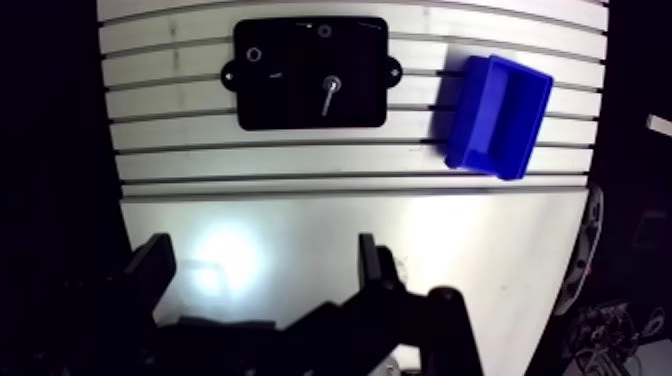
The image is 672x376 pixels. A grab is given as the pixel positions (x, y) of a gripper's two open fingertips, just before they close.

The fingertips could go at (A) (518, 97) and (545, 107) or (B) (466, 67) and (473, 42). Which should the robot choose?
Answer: A

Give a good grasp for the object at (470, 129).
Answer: [[447, 123], [481, 123]]

